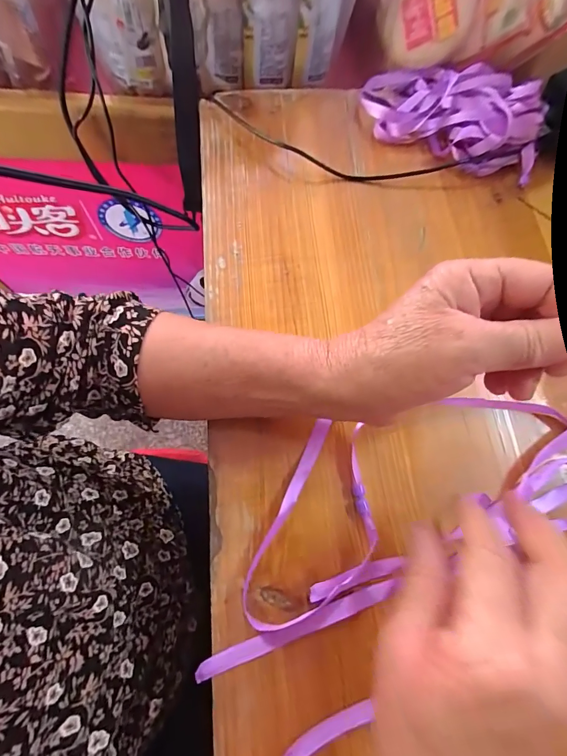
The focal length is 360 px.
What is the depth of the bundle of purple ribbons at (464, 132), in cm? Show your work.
Edge pixels: (365, 84), (538, 138)
Physical size: about 17.5 cm
Size in the image = sqrt((538 - 365)^2 + (138 - 84)^2) = 181 px
Distance from the camera = focal length * physical size / size in the image = 360 * 17.5 / 181 = 34.8 cm
